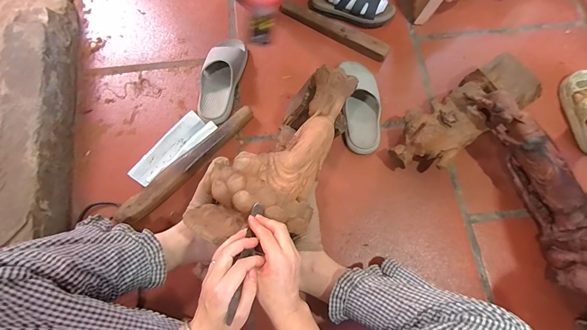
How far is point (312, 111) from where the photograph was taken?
0.593 metres

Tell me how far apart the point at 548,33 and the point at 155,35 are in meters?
1.134

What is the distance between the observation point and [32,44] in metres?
0.721

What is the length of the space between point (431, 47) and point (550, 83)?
1.050 ft

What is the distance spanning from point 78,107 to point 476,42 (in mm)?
1112

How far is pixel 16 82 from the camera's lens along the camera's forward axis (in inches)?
27.22

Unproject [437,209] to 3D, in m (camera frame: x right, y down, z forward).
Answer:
(0.339, 0.104, 0.701)

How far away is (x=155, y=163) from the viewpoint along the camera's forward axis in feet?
2.340

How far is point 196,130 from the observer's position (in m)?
0.746

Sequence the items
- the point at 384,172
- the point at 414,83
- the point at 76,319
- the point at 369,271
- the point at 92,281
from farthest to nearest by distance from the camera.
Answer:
the point at 414,83
the point at 384,172
the point at 369,271
the point at 92,281
the point at 76,319

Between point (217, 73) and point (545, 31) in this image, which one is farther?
point (545, 31)

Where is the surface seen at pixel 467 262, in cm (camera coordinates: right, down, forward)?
(39.0, 21.7, 66.4)

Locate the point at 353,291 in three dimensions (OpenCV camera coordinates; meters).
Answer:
(0.111, 0.233, 0.552)

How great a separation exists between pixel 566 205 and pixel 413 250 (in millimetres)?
313

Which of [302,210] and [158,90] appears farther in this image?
[158,90]

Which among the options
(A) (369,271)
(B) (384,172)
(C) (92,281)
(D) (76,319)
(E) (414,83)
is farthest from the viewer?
(E) (414,83)

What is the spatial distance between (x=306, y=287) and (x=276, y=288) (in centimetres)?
21.6

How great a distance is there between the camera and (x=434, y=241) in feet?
2.230

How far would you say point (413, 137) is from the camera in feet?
2.240

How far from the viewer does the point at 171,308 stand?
0.658m

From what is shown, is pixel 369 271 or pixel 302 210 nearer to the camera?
pixel 302 210

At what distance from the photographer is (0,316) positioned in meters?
0.356

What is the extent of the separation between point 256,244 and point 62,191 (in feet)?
1.714
